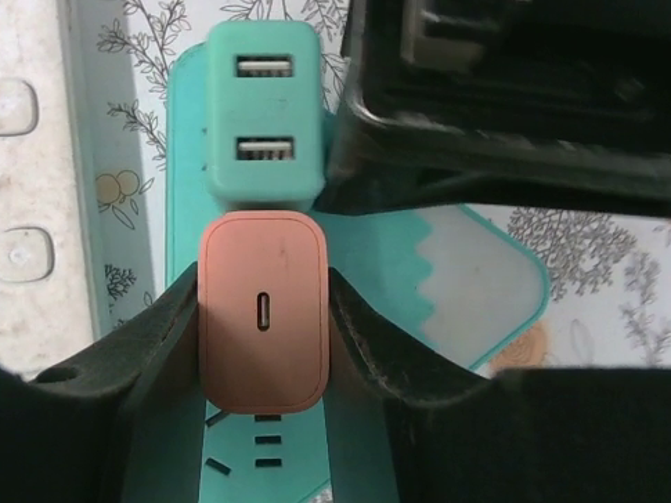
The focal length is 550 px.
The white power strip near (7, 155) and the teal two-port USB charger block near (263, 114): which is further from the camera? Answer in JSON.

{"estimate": "white power strip"}

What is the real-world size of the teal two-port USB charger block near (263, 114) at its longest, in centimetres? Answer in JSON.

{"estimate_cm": 3.9}

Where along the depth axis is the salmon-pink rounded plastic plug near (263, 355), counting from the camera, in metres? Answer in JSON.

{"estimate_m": 0.113}

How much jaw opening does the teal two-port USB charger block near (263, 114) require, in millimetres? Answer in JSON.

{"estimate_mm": 25}

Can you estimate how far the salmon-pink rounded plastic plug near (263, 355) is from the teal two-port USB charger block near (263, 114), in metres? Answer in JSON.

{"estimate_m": 0.050}

